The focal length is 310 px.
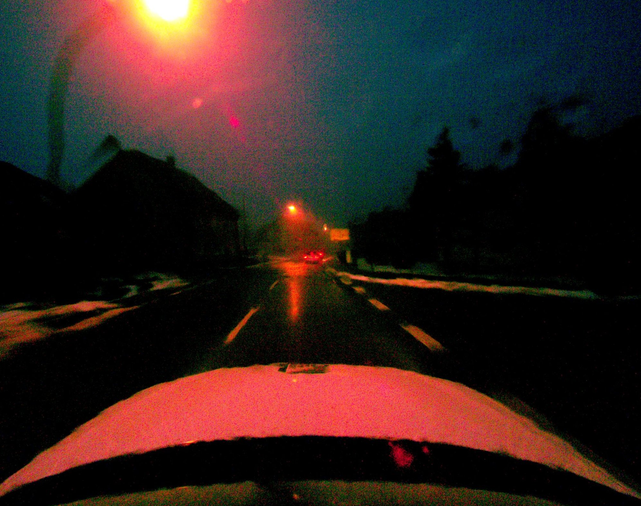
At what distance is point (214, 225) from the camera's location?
3044 centimetres

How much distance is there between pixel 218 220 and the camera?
32.7 metres

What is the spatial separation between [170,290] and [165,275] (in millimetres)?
3648

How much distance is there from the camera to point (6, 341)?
4480 mm

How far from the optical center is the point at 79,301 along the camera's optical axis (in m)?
7.41

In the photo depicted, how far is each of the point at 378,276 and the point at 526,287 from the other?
6054 mm

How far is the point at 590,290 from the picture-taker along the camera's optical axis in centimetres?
1057

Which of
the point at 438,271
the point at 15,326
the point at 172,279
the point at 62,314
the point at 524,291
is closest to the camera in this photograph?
the point at 15,326

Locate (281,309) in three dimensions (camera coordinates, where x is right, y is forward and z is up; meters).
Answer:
(-0.98, 7.68, -1.38)

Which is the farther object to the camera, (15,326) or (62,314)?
(62,314)

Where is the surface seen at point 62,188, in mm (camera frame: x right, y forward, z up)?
(-6589, 7479, 1624)

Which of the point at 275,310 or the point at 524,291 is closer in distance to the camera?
the point at 275,310

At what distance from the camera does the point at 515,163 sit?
2068 centimetres

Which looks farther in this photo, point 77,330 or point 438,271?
point 438,271

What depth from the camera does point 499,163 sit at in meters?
20.6

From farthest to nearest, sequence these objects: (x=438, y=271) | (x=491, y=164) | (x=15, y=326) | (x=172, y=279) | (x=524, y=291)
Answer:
(x=491, y=164)
(x=438, y=271)
(x=172, y=279)
(x=524, y=291)
(x=15, y=326)

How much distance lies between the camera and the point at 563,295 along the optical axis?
10.6 metres

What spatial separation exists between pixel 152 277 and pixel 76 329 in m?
8.63

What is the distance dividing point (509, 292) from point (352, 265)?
45.3 ft

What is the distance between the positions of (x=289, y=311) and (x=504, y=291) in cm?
789

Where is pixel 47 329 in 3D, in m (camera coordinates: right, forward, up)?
(-4.51, 4.89, -1.24)

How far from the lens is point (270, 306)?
317 inches

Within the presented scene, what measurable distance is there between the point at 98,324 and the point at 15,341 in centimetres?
179
